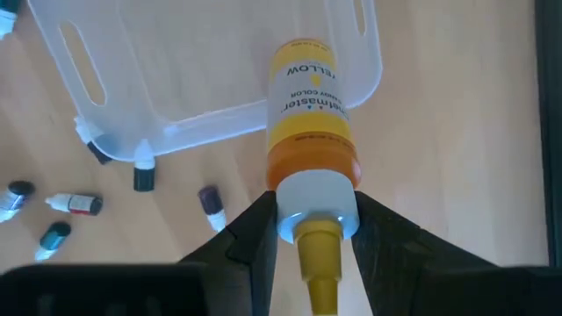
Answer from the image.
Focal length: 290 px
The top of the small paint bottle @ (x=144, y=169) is 16mm above the table.
